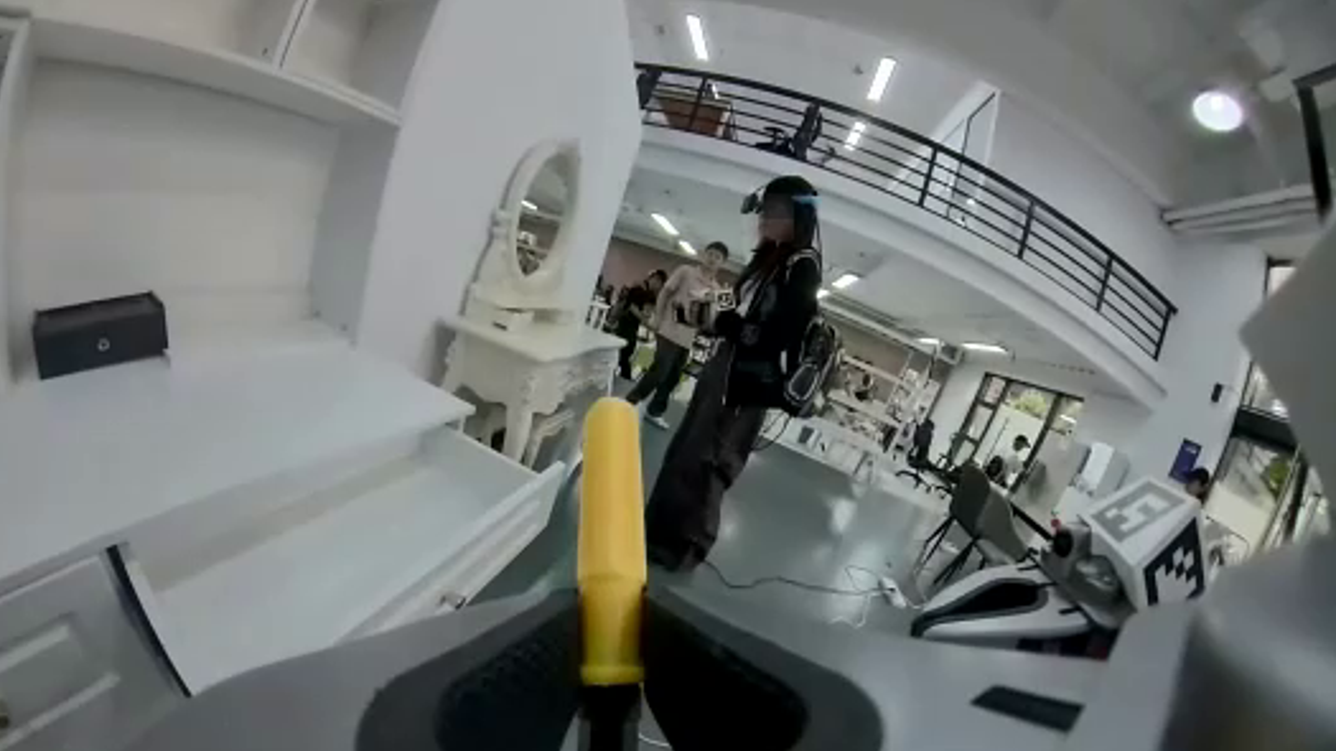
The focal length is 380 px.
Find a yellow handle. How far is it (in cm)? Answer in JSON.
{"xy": [609, 500], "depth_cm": 11.8}
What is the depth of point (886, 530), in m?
2.70
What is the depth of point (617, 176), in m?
2.12
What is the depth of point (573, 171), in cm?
161.7
